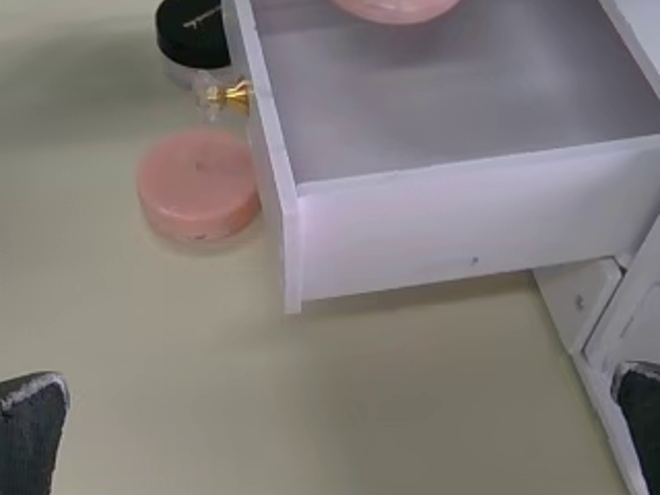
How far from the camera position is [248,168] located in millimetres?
353

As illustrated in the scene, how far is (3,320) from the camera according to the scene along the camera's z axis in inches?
12.20

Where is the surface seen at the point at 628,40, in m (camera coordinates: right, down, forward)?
(0.088, -0.061, 0.255)

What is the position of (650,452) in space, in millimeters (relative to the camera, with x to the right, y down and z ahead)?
(38, 24, 96)

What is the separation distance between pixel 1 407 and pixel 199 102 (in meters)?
0.334

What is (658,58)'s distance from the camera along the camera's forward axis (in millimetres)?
243

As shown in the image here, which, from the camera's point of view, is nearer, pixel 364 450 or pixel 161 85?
pixel 364 450

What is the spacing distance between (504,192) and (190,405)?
0.449 ft

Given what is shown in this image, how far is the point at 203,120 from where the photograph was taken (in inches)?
15.29

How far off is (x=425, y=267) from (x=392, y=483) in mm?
82

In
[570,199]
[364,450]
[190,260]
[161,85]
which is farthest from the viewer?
[161,85]

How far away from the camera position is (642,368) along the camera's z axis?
9.9cm

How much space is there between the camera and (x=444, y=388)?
0.302 metres

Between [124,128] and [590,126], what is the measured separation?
209 mm

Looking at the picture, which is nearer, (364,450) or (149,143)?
(364,450)

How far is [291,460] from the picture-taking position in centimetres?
27.9

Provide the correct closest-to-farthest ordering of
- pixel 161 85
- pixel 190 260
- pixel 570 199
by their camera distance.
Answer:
pixel 570 199, pixel 190 260, pixel 161 85

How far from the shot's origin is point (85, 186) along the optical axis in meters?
0.358

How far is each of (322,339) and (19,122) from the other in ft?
0.610

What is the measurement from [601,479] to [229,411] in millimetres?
133

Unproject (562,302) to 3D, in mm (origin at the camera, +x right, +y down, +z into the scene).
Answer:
(85, 21, 306)

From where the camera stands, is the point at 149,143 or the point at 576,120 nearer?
the point at 576,120

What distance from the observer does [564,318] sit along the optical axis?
308 millimetres
